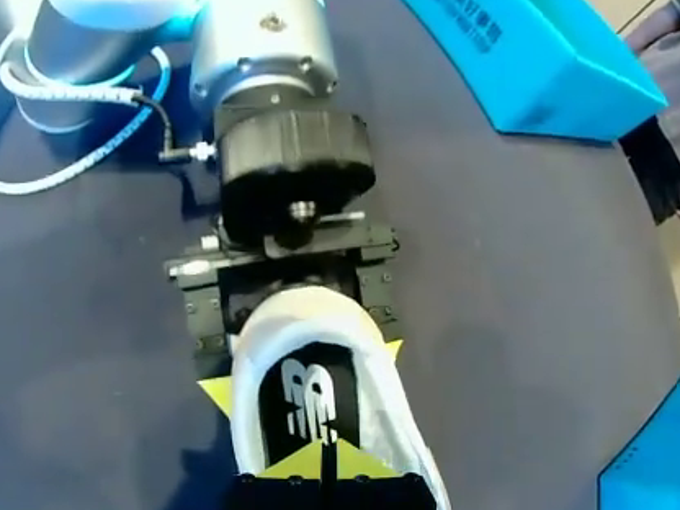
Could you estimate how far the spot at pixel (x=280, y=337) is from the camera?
0.121 metres
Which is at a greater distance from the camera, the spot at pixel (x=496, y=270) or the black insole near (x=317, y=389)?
The spot at pixel (x=496, y=270)
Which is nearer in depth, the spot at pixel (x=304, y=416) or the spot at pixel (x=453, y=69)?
The spot at pixel (x=304, y=416)
